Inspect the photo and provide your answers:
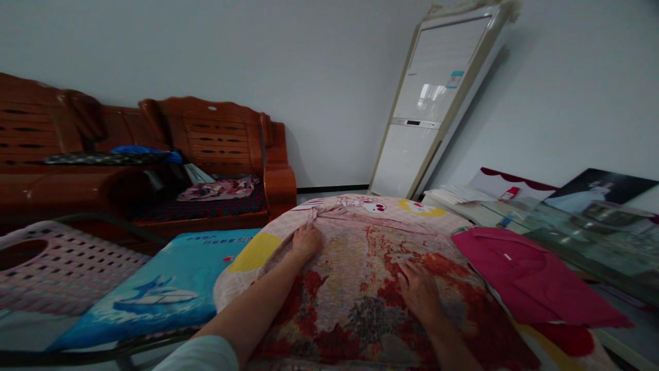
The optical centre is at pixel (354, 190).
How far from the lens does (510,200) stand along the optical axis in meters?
1.093

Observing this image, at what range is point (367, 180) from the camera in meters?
1.737

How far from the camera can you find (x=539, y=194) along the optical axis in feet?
3.320

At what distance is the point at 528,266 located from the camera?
374mm

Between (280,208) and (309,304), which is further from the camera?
(280,208)

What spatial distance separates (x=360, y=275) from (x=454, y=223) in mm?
510

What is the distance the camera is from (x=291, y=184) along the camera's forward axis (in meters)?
0.843

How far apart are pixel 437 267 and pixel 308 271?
0.348 m

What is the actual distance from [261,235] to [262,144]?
0.976m

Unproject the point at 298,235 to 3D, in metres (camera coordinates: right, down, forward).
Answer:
(-0.157, 0.169, 0.457)

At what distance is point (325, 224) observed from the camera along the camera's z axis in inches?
22.22

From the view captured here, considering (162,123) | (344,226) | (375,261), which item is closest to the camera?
(375,261)

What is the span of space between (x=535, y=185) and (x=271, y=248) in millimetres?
1539

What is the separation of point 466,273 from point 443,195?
794 millimetres

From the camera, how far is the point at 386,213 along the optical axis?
2.297 ft

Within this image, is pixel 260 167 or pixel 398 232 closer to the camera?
pixel 398 232

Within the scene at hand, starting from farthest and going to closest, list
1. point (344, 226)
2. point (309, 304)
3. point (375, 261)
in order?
point (344, 226) > point (375, 261) > point (309, 304)

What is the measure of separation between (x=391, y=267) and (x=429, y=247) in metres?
0.173

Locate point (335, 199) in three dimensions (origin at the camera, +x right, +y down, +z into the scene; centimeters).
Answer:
(-9.0, 5.8, 76.2)

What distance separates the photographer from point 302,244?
0.421 m

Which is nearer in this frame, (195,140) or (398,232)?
(398,232)

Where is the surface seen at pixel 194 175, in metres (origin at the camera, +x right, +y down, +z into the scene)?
(-1.001, -0.123, 1.015)

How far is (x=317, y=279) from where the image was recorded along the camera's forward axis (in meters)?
0.376
